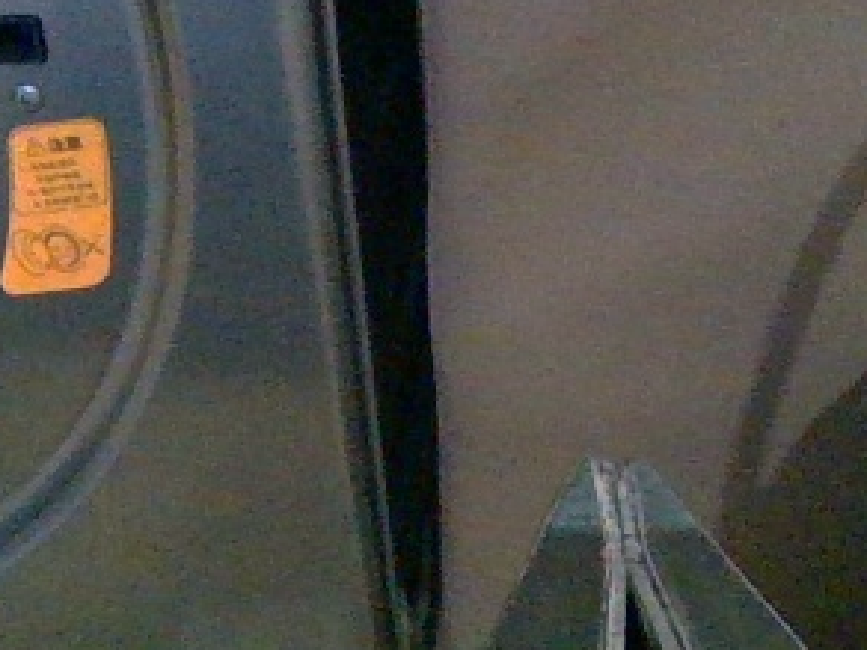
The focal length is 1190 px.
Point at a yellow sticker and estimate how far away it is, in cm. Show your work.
Pixel: (60, 161)
Edge pixels: (10, 207), (111, 207)
Span in the image = 111 - 10 = 101 px
True span ≈ 3.3 cm
Distance from the camera = focal length · true span / span in the image = 1190 · 3.3 / 101 = 38.9 cm
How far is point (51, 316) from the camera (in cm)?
39.4
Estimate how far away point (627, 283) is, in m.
0.40
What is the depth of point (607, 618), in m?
0.08
